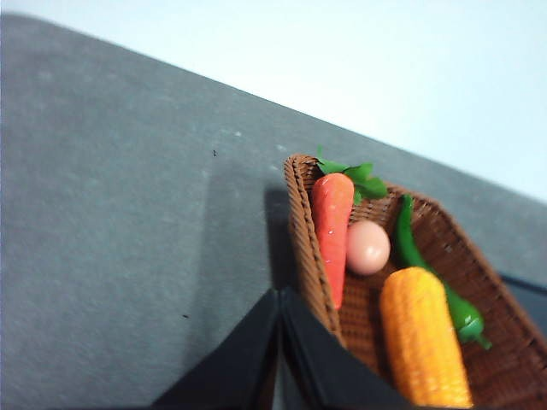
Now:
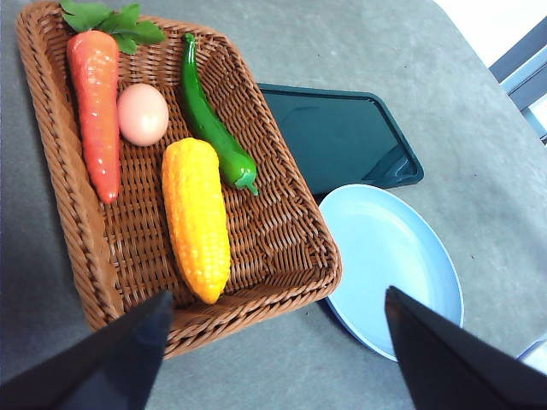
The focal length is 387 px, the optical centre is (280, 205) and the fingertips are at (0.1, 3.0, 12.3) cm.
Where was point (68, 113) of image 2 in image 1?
[313, 226]
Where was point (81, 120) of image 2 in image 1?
[320, 235]
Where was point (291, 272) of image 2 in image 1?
out of view
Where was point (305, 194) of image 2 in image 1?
out of view
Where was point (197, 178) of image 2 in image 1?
[429, 302]
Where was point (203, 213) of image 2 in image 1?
[440, 339]
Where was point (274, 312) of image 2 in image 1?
out of view
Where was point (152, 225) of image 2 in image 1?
[367, 351]
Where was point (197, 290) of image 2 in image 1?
out of view
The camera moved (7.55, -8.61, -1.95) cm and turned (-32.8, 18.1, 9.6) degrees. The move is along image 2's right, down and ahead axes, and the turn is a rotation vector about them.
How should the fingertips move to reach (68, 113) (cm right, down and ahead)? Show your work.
Match in image 1: (313, 226)
Lens distortion: small
Without the rotation = (313, 226) rotated by (32.8, -18.1, -9.6) degrees = (163, -15)
Shift in y = -15 - 113 = -128 px
Pixels from centre = -15 - 205 = -220 px
Depth = (focal length * move down - pixels from centre * move ahead) / shift = (387 * (-8.61) - (-220) * (-1.95)) / (-128) = (-3332.07 - 429) / (-128) = -3761.07 / (-128) = 29.4 cm
Right of the camera ~ -15.9 cm
Down from the camera ~ -7.0 cm
From the fingertips = (right, down, depth) - fingertips = (-15.9, -7.0, 29.4) - (0.1, 3.0, 12.3) = (-16.0, -10.0, 17.1) cm
Between the fingers? no
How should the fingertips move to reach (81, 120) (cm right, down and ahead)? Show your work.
Match in image 1: (320, 235)
Lens distortion: small
Without the rotation = (320, 235) rotated by (32.8, -18.1, -9.6) degrees = (174, -4)
Shift in y = -4 - 120 = -124 px
Pixels from centre = -4 - 205 = -209 px
Depth = (focal length * move down - pixels from centre * move ahead) / shift = (387 * (-8.61) - (-209) * (-1.95)) / (-124) = (-3332.07 - 407.55) / (-124) = -3739.62 / (-124) = 30.2 cm
Right of the camera = (x - centre x) * depth / focal length = (81 - 280) * 30.2 / 387 = -15.5 cm
Down from the camera = (y - centre y) * depth / focal length = (120 - 205) * 30.2 / 387 = -6.6 cm
From the fingertips = (right, down, depth) - fingertips = (-15.5, -6.6, 30.2) - (0.1, 3.0, 12.3) = (-15.6, -9.6, 17.9) cm
Between the fingers? no
